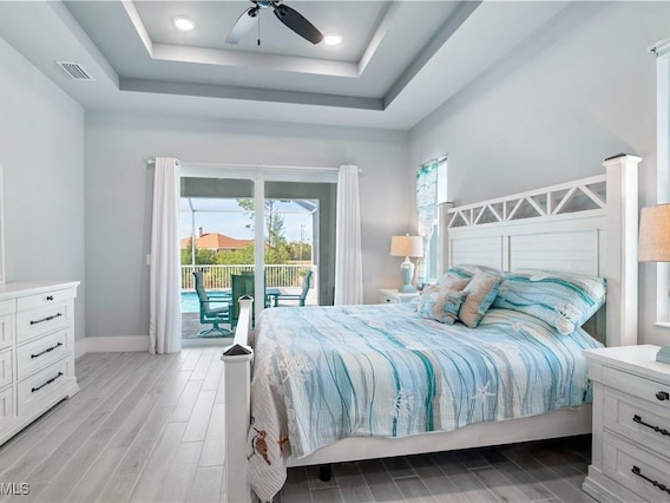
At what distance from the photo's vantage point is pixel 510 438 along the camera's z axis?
6.22ft

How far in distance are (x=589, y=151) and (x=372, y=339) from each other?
75.1 inches

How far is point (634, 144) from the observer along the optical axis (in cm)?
212

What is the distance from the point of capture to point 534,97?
282cm

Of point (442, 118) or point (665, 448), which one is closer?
point (665, 448)

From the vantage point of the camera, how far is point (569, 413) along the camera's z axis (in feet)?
6.45

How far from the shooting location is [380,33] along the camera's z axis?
3118mm

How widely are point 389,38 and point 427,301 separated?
2.26 meters

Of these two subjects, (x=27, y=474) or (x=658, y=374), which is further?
(x=27, y=474)

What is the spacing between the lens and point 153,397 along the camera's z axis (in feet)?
9.43

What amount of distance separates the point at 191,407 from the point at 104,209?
2.81 m

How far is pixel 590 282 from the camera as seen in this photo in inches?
83.7

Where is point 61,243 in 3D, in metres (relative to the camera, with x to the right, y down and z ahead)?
(-2.86, -0.08, 3.64)

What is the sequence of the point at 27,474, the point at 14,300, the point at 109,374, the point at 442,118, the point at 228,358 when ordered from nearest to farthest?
the point at 228,358
the point at 27,474
the point at 14,300
the point at 109,374
the point at 442,118

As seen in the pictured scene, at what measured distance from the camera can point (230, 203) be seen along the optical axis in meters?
4.61

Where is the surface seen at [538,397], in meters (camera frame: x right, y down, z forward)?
(1.04, 0.75, 1.85)

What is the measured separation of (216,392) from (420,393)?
198 centimetres

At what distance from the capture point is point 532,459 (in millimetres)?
2061

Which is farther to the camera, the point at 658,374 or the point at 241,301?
the point at 241,301

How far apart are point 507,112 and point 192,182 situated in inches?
142

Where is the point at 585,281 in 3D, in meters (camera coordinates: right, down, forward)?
(1.48, 0.18, 2.14)

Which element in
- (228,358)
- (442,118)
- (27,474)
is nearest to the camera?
(228,358)

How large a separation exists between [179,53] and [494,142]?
3075 mm
